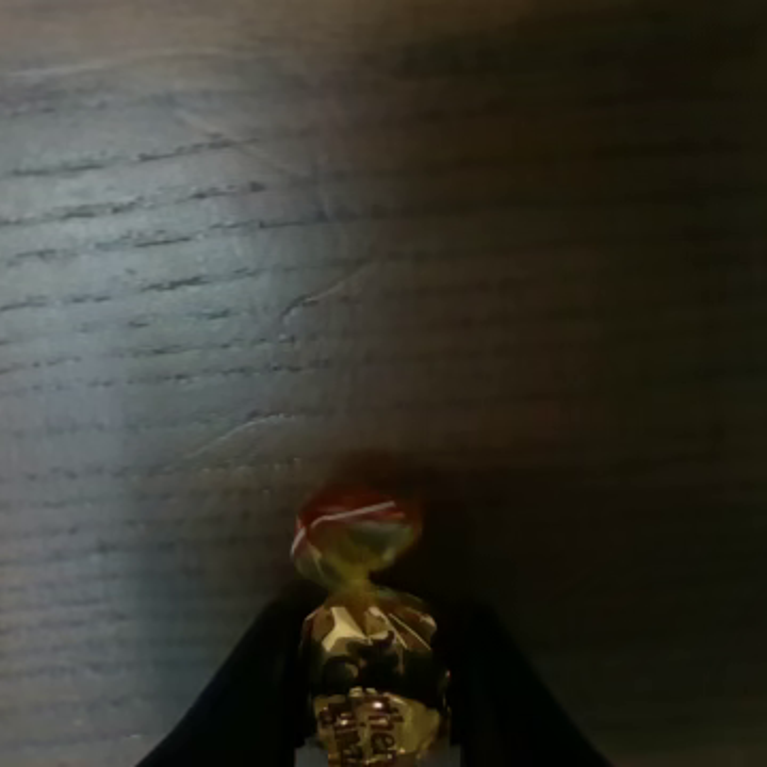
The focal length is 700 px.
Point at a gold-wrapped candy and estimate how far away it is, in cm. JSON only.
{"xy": [369, 661], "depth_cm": 8.3}
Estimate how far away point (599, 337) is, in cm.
9.0
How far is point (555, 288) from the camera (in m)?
0.088
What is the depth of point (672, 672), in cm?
10.4
